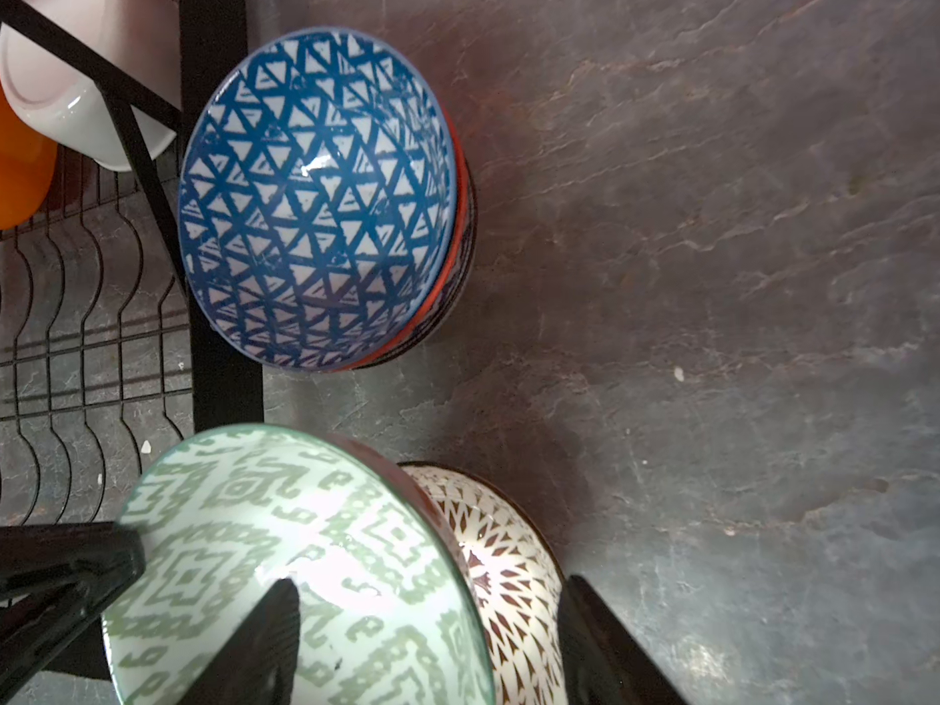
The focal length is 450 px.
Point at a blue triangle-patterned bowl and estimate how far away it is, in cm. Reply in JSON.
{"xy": [317, 197], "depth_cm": 21.3}
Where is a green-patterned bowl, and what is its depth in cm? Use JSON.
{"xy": [344, 516], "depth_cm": 15.6}
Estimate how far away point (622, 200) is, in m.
0.214
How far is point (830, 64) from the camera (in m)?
0.189
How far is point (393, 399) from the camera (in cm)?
24.7
